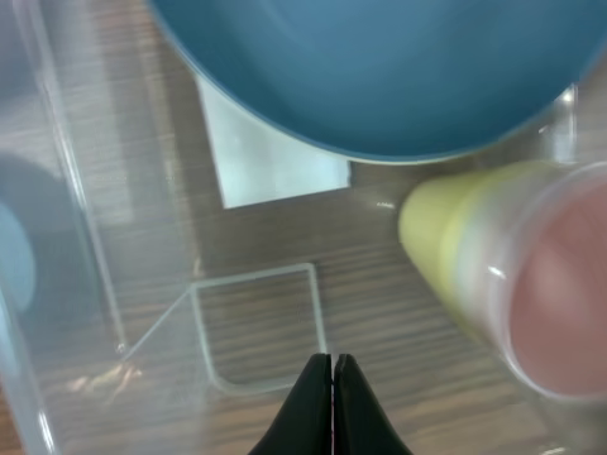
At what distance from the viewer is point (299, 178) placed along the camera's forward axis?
23.1 cm

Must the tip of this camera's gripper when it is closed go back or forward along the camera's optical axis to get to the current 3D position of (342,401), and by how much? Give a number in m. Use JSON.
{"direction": "back", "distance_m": 0.024}

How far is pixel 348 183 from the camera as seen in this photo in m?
0.235

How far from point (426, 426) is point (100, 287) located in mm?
225

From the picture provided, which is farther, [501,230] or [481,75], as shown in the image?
[481,75]

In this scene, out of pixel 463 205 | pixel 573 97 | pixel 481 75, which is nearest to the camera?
pixel 463 205

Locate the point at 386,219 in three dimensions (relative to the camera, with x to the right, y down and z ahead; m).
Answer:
(0.050, -0.005, 0.242)

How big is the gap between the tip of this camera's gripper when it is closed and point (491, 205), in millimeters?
87

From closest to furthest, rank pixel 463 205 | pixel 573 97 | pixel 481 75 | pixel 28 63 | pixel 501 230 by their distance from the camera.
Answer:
1. pixel 501 230
2. pixel 463 205
3. pixel 481 75
4. pixel 28 63
5. pixel 573 97

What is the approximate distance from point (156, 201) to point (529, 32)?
0.204 m

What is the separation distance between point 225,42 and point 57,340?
0.188 m

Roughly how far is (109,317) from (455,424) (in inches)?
9.22

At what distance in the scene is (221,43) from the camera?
173mm

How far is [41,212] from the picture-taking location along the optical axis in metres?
0.226

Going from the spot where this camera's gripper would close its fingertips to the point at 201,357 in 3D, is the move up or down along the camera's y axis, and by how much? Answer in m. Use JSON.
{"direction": "down", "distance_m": 0.044}

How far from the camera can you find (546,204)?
121 millimetres

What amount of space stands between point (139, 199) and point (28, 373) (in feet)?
0.393

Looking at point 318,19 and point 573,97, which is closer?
point 318,19

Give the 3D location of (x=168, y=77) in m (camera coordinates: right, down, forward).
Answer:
(-0.069, -0.077, 0.217)

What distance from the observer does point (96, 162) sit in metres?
0.223

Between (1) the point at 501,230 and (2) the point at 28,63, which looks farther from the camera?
(2) the point at 28,63

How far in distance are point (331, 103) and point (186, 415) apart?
0.669ft

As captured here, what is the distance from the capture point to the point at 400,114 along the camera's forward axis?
7.33 inches

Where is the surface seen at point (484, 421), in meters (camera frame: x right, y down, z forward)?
(0.128, 0.137, 0.277)

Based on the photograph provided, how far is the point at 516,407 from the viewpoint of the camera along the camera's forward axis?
0.278m

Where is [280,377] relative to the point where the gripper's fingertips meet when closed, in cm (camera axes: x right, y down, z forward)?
(-2.1, 5.9, 16.2)

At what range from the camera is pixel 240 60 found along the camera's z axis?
0.582 ft
